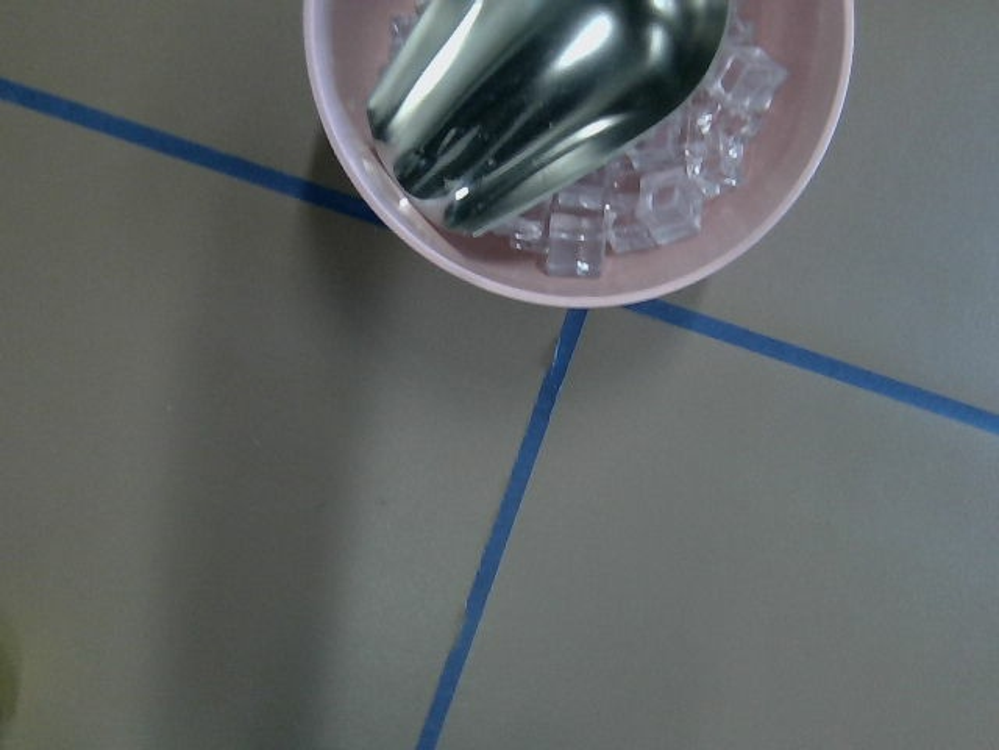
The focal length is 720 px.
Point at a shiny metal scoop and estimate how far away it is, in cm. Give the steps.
Location: (508, 97)
Opposite edges: (369, 117), (664, 117)
Size in the image = 664 - 369 = 295 px
Actual size ≈ 11.6 cm
Distance = focal length × actual size / size in the image = 720 × 11.6 / 295 = 28.3 cm
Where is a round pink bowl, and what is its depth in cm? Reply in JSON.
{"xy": [806, 35], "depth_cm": 29.4}
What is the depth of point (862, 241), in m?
0.37
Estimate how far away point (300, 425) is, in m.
0.37
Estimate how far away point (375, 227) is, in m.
0.36
